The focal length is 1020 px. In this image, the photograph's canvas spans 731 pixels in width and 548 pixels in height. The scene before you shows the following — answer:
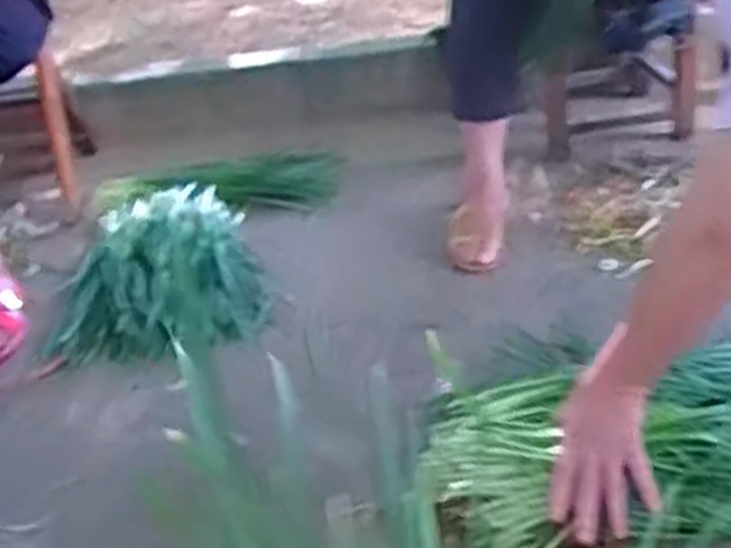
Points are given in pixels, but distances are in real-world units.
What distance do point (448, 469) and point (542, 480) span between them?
10.4cm

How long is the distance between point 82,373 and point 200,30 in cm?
115.6

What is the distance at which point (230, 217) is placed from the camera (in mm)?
1814

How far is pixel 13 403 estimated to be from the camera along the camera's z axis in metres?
1.44

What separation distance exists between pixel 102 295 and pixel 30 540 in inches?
18.42

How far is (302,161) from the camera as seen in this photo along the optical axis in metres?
1.94

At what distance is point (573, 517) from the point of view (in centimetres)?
106.0

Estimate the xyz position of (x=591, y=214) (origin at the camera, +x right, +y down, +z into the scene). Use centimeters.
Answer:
(37.8, -9.9, 169.9)

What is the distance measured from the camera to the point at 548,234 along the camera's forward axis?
1.60 metres

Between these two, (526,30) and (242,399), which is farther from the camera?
(526,30)

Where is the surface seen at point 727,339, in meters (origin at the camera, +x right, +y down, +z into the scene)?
(0.476, 0.087, 1.333)

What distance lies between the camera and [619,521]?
105.7cm

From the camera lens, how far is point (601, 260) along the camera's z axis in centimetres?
154.7

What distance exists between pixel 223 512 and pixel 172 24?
153.6cm

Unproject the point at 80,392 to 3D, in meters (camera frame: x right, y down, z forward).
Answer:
(-0.398, 0.165, 1.443)

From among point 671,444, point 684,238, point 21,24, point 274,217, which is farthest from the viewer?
point 274,217

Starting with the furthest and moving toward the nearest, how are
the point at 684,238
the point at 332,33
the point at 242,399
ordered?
the point at 332,33 > the point at 242,399 > the point at 684,238

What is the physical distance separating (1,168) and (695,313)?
50.97 inches

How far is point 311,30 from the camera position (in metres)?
2.38

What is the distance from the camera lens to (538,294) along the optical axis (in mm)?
1538

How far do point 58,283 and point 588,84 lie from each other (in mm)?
1127

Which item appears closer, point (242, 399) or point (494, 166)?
point (242, 399)

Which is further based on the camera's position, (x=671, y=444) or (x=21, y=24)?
(x=21, y=24)
